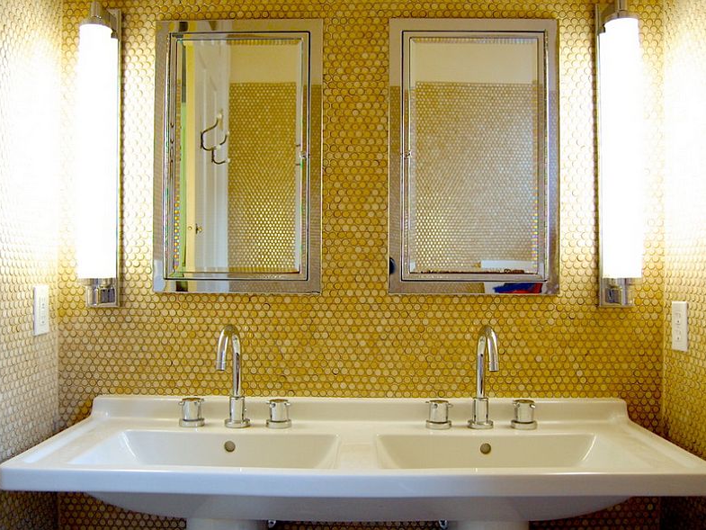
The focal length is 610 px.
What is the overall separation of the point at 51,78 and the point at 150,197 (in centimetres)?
38

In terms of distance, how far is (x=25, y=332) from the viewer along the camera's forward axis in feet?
4.68

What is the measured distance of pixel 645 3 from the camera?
1.59m

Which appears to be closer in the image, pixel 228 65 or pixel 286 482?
pixel 286 482

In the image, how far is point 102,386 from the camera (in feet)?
5.21

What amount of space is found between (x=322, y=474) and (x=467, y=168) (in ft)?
2.79

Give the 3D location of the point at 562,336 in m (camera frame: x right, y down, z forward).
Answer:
(0.54, 0.19, 1.58)

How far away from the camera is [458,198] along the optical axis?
5.16 ft

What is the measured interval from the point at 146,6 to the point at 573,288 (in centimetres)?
133

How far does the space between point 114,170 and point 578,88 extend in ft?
3.99

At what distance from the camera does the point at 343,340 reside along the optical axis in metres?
1.58

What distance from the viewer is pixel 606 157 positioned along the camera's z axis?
1532 millimetres

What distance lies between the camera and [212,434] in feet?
4.79

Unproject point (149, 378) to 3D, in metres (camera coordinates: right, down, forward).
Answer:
(-0.53, 0.30, 1.59)

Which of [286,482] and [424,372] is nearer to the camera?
[286,482]

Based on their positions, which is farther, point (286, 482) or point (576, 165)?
point (576, 165)

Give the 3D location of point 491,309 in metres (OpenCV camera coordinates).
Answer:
(0.36, 0.11, 1.58)

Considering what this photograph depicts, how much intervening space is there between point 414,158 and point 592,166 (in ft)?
1.51

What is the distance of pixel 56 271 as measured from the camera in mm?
1582

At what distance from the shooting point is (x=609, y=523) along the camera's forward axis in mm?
1574

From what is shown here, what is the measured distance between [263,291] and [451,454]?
2.02 ft
